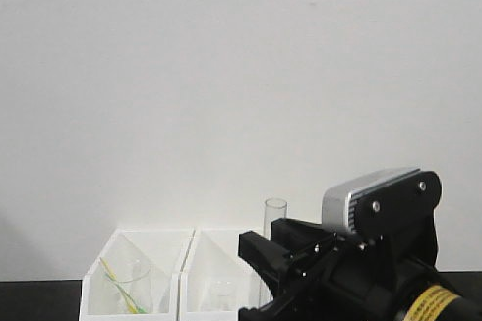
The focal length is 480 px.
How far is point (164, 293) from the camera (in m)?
0.96
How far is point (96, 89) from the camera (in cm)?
86.8
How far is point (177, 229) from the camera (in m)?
0.96
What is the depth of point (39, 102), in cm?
86.1
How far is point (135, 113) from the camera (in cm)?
88.2
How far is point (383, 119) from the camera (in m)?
0.90
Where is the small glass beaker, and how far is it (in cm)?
(222, 293), 94.4 cm
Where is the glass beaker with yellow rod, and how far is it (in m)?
(133, 279), 0.985 m
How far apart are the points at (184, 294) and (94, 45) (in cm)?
45.4
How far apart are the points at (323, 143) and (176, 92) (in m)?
0.28
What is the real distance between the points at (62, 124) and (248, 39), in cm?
37.4
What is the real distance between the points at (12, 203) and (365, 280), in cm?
87.5
